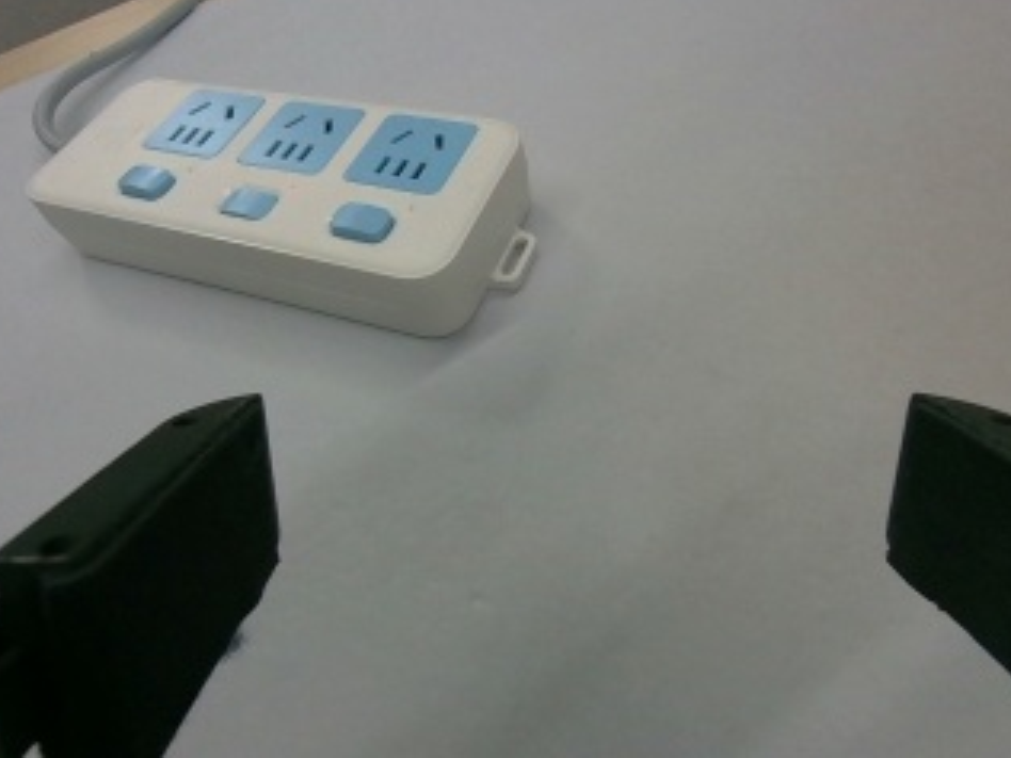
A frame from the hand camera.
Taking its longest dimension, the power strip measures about 17 centimetres.
